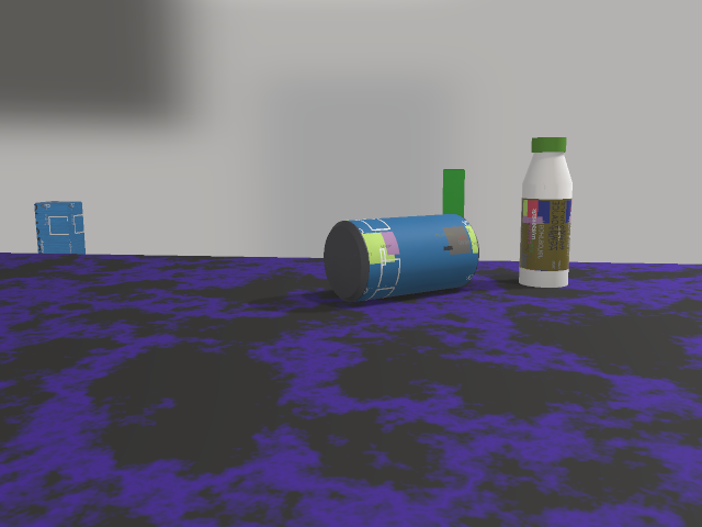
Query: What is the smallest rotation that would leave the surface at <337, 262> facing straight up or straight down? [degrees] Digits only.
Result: 90
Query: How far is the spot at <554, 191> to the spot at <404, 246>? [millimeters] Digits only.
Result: 155
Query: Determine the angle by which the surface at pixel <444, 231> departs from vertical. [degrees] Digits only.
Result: 42
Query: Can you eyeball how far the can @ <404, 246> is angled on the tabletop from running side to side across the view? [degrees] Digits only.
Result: 32
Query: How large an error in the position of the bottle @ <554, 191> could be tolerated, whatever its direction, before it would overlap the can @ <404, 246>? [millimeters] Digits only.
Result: 55
